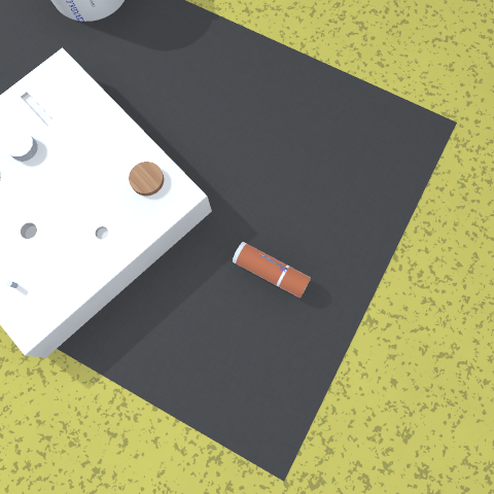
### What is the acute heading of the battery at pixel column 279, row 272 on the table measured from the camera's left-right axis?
29°

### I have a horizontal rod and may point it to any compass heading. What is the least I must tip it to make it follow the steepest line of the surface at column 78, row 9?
85°

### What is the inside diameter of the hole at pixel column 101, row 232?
1.1 centimetres

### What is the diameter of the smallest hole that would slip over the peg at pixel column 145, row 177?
3.0 centimetres

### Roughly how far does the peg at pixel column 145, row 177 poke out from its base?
0.7 centimetres

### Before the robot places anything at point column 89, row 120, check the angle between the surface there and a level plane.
0°

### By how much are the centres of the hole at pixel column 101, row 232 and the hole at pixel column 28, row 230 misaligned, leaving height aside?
6.4 centimetres

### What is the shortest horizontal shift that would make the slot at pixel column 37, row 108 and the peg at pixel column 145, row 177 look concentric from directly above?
12.8 centimetres

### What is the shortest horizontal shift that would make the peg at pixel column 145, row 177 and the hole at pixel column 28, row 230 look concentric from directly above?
11.1 centimetres

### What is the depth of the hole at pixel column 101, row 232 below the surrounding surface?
0.5 centimetres

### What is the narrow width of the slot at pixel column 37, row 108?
0.8 centimetres

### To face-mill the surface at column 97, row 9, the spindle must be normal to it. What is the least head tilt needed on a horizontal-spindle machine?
5°

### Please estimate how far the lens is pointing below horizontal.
76°

